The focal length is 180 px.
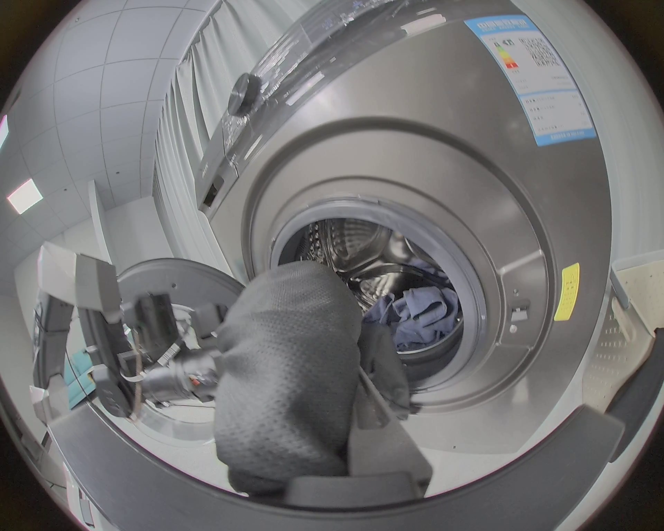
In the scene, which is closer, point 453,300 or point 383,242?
point 453,300

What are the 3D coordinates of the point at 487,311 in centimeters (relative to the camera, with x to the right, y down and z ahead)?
(14.6, 4.3, 13.3)

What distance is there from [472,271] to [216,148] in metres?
0.388

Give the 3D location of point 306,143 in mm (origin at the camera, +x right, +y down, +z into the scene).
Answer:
(-27, -126, 164)

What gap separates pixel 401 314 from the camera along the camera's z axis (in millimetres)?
405

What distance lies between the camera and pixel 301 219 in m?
0.210

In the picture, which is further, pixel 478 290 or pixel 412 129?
pixel 478 290

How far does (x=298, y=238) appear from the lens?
0.899 feet

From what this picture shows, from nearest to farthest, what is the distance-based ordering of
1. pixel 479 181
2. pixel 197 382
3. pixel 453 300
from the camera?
pixel 479 181
pixel 197 382
pixel 453 300

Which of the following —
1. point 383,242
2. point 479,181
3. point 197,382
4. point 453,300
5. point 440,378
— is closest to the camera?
point 479,181

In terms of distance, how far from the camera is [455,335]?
0.229m

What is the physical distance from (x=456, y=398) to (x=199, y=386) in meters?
0.327

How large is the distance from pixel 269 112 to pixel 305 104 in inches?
2.02

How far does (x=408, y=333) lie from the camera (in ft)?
1.231

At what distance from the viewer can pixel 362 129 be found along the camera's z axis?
13.1 centimetres

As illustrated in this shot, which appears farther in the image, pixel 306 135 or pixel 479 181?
pixel 306 135

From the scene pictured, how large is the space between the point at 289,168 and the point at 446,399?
1.282ft

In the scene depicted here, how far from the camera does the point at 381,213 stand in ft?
0.509

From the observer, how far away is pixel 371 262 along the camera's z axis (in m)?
0.521

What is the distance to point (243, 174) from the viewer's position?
227 mm

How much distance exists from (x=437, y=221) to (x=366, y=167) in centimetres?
7.9

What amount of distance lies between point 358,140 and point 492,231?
13.7cm

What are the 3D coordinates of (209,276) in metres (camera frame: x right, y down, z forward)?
(-0.227, 0.021, 0.293)
